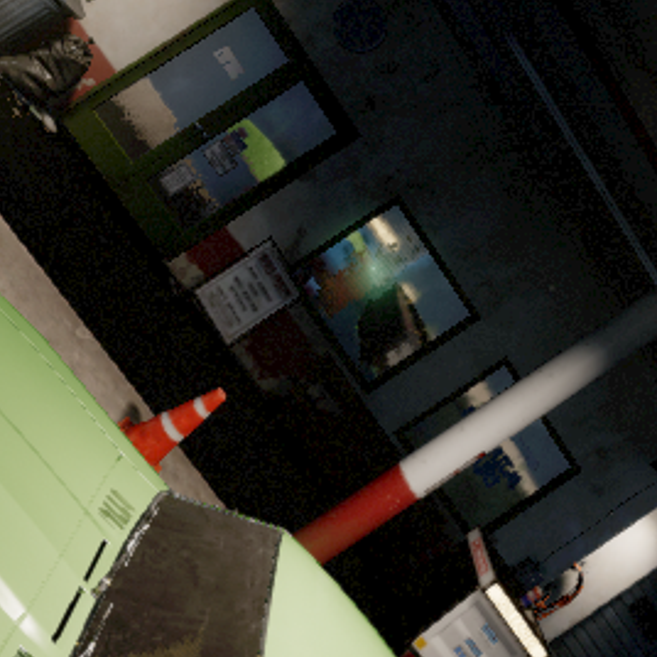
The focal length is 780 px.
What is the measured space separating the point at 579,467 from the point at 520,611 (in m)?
4.54

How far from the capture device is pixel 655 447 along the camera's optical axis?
374 inches

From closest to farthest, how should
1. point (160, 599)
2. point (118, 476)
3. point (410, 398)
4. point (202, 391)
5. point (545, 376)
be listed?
point (160, 599), point (118, 476), point (545, 376), point (202, 391), point (410, 398)

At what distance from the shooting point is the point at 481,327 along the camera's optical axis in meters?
9.07

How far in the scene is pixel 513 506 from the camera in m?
9.78

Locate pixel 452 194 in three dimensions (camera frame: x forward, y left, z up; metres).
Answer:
(8.61, -1.42, 1.52)

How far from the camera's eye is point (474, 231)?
8740 mm

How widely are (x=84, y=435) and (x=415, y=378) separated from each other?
6131 millimetres

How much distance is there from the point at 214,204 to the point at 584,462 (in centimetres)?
532

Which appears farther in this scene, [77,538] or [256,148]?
[256,148]

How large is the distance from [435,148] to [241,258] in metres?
2.46

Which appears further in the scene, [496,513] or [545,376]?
[496,513]

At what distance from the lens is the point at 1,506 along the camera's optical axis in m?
2.76

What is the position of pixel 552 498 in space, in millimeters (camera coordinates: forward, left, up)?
(9699, -2761, -1992)

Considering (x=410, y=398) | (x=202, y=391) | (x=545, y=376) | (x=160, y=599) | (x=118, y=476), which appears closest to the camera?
(x=160, y=599)

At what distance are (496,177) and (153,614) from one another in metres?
6.67

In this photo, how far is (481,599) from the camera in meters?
5.39

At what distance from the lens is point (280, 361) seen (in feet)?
30.2

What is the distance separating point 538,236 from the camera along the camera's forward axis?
874 centimetres

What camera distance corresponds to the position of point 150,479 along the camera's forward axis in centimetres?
373

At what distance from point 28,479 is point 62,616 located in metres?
0.47

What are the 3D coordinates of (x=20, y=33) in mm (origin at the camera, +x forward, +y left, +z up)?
(7653, 2925, 2886)

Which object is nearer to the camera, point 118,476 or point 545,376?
point 118,476
